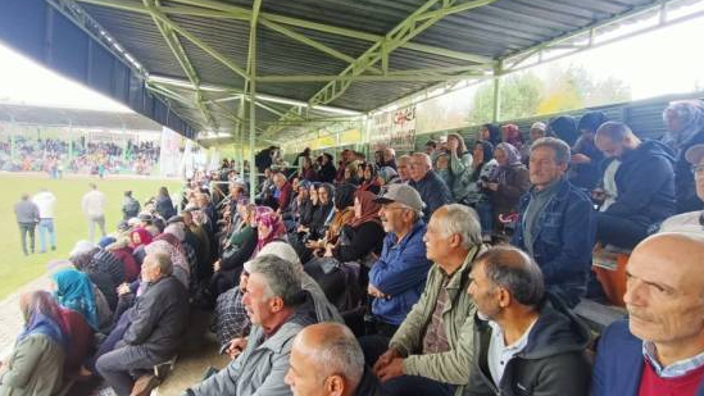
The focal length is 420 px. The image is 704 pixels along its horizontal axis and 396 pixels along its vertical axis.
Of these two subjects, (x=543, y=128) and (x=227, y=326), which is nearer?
(x=227, y=326)

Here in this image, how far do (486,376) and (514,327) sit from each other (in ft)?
0.97

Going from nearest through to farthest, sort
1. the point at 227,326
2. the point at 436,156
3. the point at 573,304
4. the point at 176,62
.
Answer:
the point at 573,304 → the point at 227,326 → the point at 436,156 → the point at 176,62

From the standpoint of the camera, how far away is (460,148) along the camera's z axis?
548 cm

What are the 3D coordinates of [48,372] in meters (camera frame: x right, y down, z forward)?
(-2.24, 1.28, 2.97)

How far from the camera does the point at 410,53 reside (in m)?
6.02

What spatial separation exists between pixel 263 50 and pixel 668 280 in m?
6.08

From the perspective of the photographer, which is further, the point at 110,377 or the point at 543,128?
the point at 543,128

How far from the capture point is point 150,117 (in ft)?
31.1

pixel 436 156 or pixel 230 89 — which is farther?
pixel 230 89

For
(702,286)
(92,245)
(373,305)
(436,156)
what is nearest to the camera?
(702,286)

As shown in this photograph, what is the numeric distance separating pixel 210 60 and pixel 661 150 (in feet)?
21.6

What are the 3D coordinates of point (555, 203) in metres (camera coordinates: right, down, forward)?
(1.20, 0.03, 2.59)

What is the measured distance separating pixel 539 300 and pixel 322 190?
434cm

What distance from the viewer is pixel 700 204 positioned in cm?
298

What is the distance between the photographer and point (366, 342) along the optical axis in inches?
108

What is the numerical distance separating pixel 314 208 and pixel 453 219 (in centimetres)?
395

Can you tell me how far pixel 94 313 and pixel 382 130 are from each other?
7639 mm

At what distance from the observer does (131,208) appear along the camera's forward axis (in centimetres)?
1180

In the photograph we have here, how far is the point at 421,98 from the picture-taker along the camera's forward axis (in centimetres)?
931

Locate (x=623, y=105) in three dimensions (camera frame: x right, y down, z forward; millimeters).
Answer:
(3191, -1091, 5237)

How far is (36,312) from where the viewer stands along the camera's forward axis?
3.02m

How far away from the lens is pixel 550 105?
3111 centimetres
